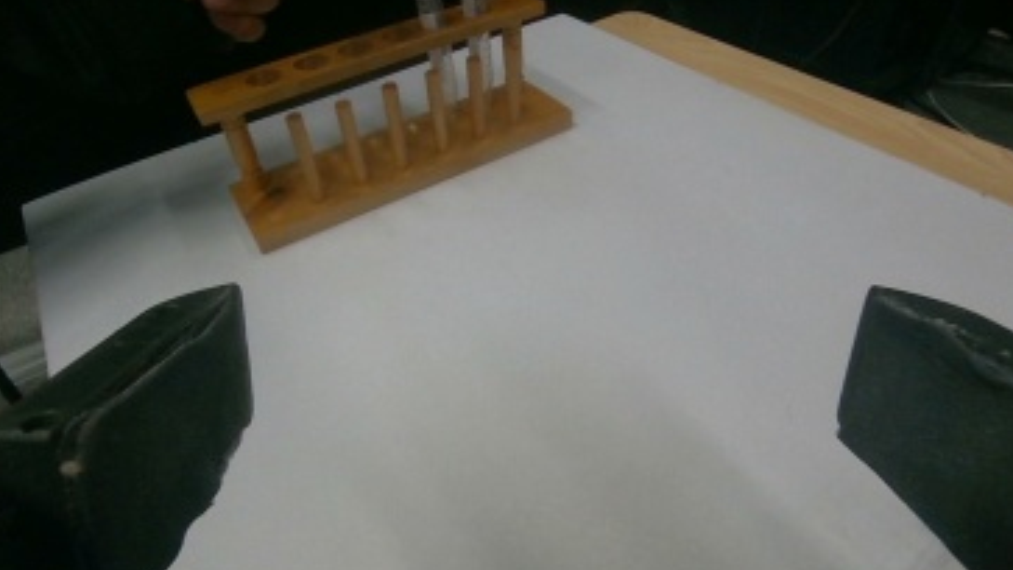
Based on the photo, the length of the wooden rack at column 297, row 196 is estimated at 202 mm.
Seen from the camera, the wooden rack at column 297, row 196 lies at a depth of 392 mm.
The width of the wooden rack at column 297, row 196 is 103 mm.
